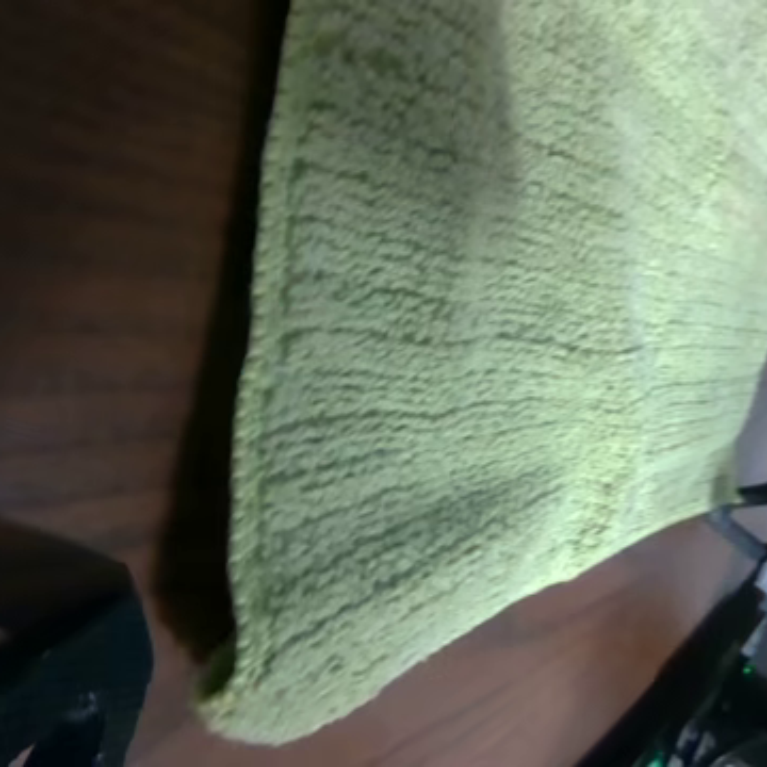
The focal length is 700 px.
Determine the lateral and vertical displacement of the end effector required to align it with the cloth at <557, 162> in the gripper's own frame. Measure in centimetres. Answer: Right by 2.1 centimetres / up by 5.1 centimetres
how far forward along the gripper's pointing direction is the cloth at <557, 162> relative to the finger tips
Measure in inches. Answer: About 2.8 inches
